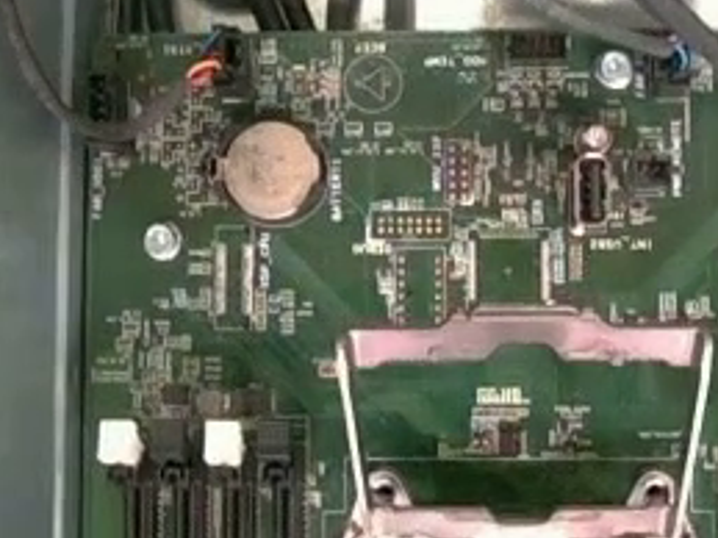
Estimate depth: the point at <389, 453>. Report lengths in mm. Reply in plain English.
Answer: The point at <389, 453> sits 228 mm from the camera.
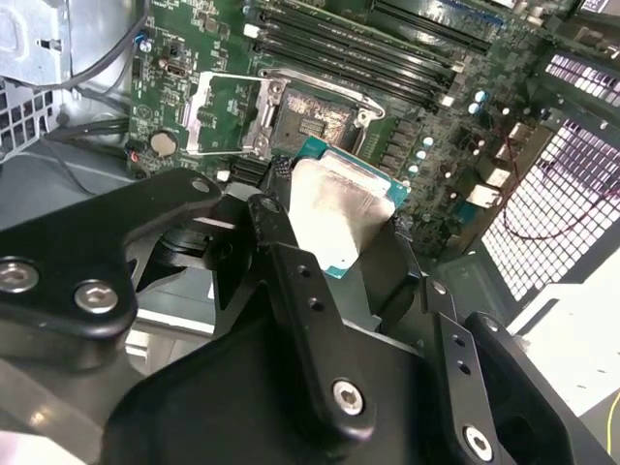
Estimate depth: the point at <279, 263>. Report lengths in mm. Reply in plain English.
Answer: The point at <279, 263> sits 86 mm from the camera.
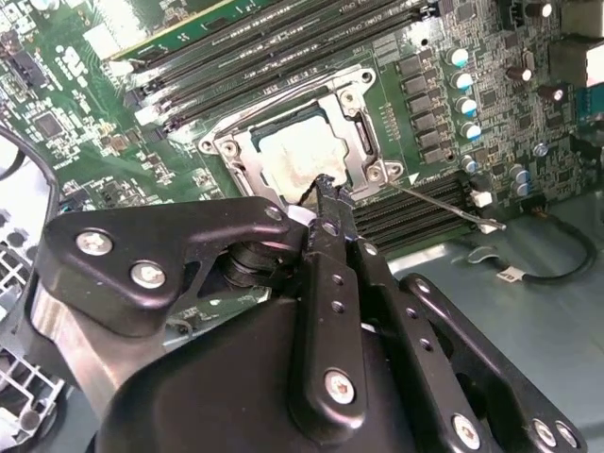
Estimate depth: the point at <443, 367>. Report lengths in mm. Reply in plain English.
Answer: The point at <443, 367> sits 78 mm from the camera.
